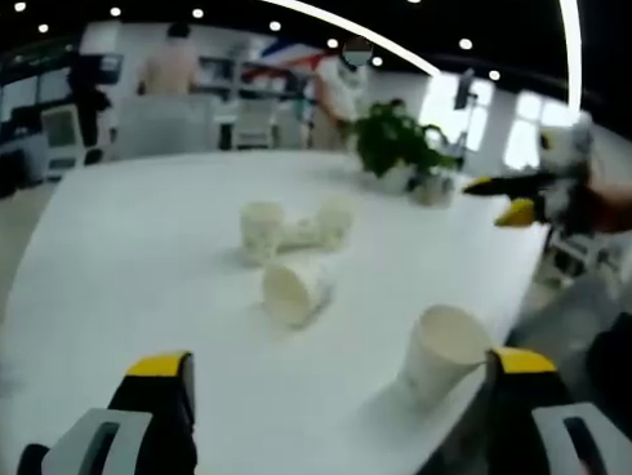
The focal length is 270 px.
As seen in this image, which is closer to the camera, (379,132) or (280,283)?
(280,283)

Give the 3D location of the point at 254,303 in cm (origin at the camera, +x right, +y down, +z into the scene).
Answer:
(-8.1, 8.7, 34.7)

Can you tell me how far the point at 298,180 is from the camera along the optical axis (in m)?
0.895

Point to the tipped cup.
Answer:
(296, 291)

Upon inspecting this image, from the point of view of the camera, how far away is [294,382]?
0.818 ft

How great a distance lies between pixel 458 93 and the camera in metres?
1.960

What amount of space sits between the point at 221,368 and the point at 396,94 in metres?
6.449

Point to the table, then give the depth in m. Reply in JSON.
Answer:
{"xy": [150, 294], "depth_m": 0.317}

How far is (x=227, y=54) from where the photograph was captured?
4106 mm

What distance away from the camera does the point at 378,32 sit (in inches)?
157.60

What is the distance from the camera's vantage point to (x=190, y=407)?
81mm

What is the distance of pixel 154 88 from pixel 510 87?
567.2 centimetres

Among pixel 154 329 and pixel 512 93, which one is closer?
pixel 154 329

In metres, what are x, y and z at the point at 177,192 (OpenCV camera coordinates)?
(-0.365, -0.115, 0.649)

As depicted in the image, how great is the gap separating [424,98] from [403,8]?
7.567ft

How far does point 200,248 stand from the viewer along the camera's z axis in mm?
440

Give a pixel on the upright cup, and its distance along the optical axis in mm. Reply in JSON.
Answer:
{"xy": [261, 230], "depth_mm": 394}

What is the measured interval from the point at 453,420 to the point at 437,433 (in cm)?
2.7

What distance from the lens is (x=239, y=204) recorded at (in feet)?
2.088
